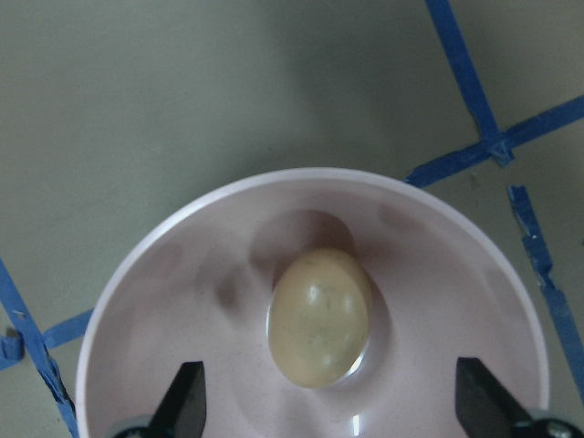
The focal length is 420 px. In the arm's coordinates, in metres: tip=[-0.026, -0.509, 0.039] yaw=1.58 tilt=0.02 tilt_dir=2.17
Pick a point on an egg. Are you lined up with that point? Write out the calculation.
Egg: at (319, 315)
Going straight down, the gripper lands at: (325, 365)
Gap right in the picture ≈ -0.002 m
Gap up in the picture ≈ 0.020 m
Picture right, in the arm's axes = (cos(yaw), sin(yaw)) = (cos(1.58), sin(1.58)) = (-0.009, 1.000)
Picture up, in the arm's axes = (-sin(yaw), cos(yaw)) = (-1.000, -0.009)
Move = gap right × picture right + gap up × picture up = -0.002 × (-0.009, 1.000) + 0.020 × (-1.000, -0.009) = (-0.020, -0.002) m
Goal = tip + move = (-0.026, -0.509) + (-0.020, -0.002) = (-0.046, -0.511) m
Length of the move = √((-0.020)² + (-0.002)²) = 0.02010 m
Lined up (within 0.02 m)? 0.02010 ≥ 0.02, so no
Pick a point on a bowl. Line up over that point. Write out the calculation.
Bowl: at (187, 297)
Going straight down, the gripper lands at: (325, 365)
Gap right in the picture ≈ -0.057 m
Gap up in the picture ≈ 0.025 m
Picture right, in the arm's axes = (cos(yaw), sin(yaw)) = (cos(1.58), sin(1.58)) = (-0.009, 1.000)
Picture up, in the arm's axes = (-sin(yaw), cos(yaw)) = (-1.000, -0.009)
Move = gap right × picture right + gap up × picture up = -0.057 × (-0.009, 1.000) + 0.025 × (-1.000, -0.009) = (-0.024, -0.057) m
Goal = tip + move = (-0.026, -0.509) + (-0.024, -0.057) = (-0.050, -0.566) m
Length of the move = √((-0.024)² + (-0.057)²) = 0.062 m
Lined up before the move (within 0.02 m)? 0.062 ≥ 0.02, so no
